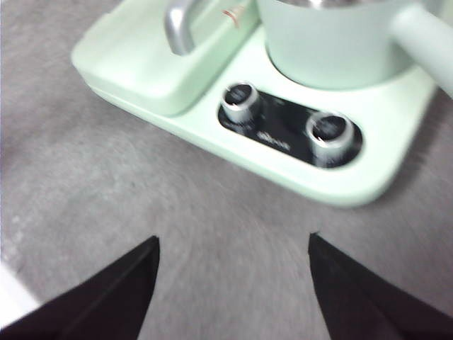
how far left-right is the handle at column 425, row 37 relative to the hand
For the handle at column 425, row 37: 13 cm right.

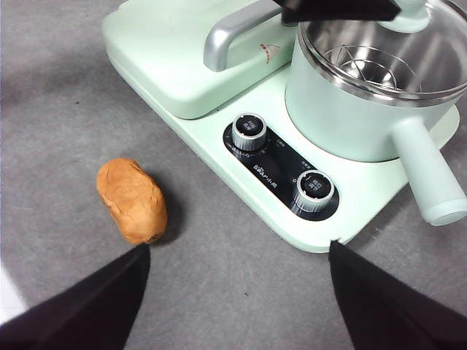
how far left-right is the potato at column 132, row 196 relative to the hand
For the potato at column 132, row 196: 10 cm left.

